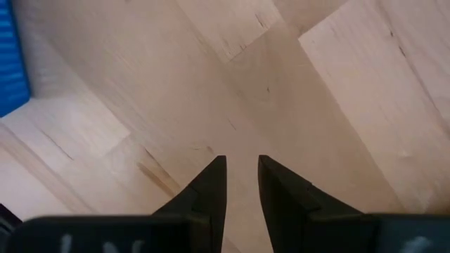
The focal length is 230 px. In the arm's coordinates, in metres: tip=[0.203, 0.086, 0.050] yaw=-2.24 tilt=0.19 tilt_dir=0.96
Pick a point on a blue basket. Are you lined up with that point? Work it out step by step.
Blue basket: at (15, 86)
Spot straight below the gripper: (255, 121)
Error right in the image ~ -0.177 m
Error up in the image ~ 0.023 m
Image right, in the arm's axes = (cos(yaw), sin(yaw)) = (cos(-2.24), sin(-2.24)) = (-0.620, -0.784)
Image up, in the arm's axes = (-sin(yaw), cos(yaw)) = (0.784, -0.620)
Move = error right * image right + error up * image up = -0.177 * (-0.620, -0.784) + 0.023 * (0.784, -0.620) = (0.128, 0.125) m
Goal = tip + move = (0.203, 0.086) + (0.128, 0.125) = (0.331, 0.211) m
Length of the move = sqrt(0.128**2 + 0.125**2) = 0.179 m
Lined up (within 0.02 m)? 0.179 >= 0.02, so no
